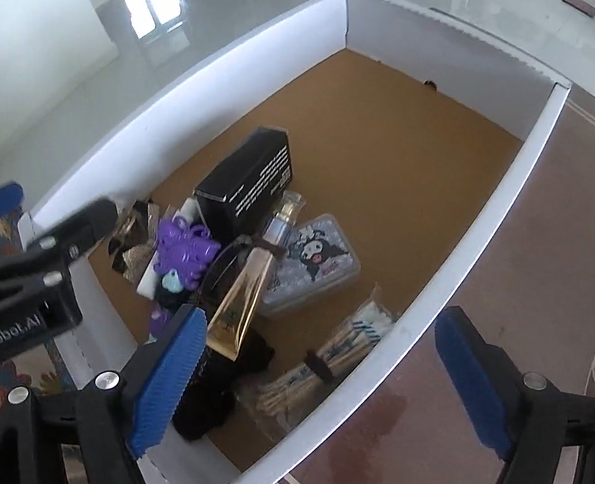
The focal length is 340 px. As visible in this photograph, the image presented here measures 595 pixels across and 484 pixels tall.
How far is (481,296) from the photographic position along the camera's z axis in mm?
271

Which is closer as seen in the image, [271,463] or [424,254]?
[271,463]

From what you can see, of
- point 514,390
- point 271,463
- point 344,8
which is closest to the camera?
point 514,390

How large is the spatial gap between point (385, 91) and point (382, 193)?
15.3 centimetres

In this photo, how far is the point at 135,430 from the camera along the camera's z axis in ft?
0.218

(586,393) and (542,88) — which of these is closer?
(586,393)

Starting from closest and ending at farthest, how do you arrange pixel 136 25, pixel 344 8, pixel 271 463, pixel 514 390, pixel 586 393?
pixel 514 390, pixel 271 463, pixel 586 393, pixel 344 8, pixel 136 25

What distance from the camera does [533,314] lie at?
25.4 centimetres

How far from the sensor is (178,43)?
5.001ft

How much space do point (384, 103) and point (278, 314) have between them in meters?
0.273

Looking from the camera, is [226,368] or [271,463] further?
[226,368]

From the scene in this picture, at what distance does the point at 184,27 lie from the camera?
161.0 cm

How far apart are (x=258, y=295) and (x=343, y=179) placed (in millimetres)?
160

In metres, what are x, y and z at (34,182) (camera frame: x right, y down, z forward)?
(-1.244, -0.250, 1.258)

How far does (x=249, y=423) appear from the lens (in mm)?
252

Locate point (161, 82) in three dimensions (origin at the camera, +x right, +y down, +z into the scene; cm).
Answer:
(-64.2, -72.2, 138.0)

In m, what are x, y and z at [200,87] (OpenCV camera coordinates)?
(-0.103, -0.158, 0.322)

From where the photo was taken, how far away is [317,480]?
229mm

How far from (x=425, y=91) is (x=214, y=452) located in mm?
448

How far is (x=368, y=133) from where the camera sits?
36.3 centimetres

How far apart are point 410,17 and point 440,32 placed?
0.042 m

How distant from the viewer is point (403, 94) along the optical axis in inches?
15.01

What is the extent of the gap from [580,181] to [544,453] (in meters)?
0.394
